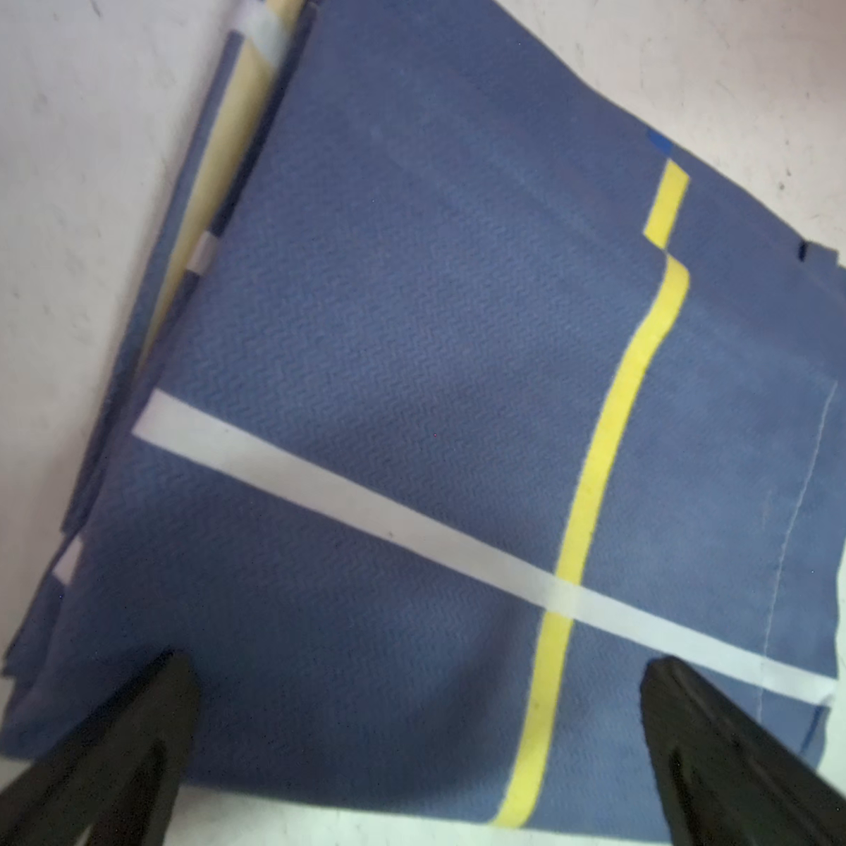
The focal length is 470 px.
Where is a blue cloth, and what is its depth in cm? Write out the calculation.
Position in the image: (411, 315)
Edge pixels: (395, 811), (532, 39)
Size in pixels = √((532 − 395)² + (811 − 39)²) = 784 px
Actual size ≈ 17.6 cm
Distance = focal length × actual size ÷ size in pixels = 470 × 17.6 ÷ 784 = 10.6 cm
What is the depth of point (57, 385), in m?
0.091
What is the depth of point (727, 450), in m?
0.140
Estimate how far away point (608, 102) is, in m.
0.129
